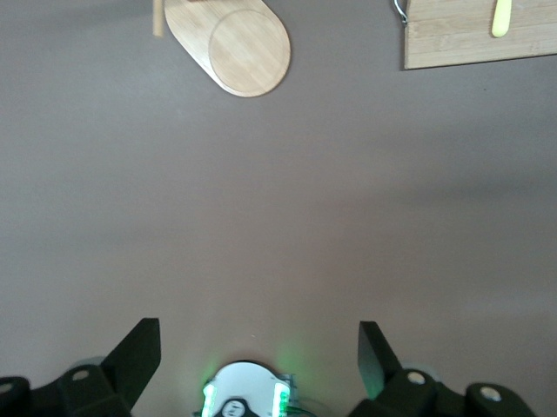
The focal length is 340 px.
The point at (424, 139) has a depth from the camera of 56.5 centimetres.
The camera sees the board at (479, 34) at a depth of 49.8 centimetres.
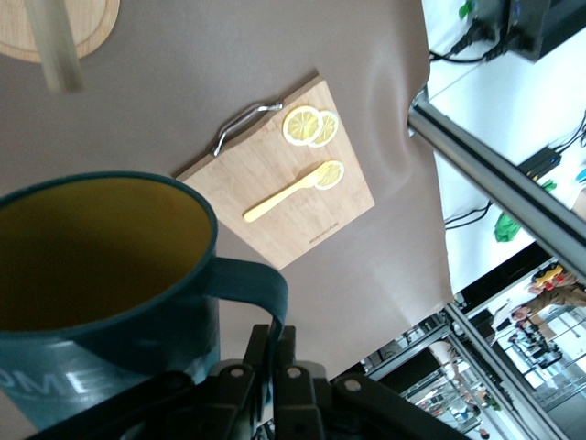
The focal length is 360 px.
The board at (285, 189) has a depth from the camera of 57.0 centimetres.
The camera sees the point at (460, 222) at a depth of 102.6 centimetres.
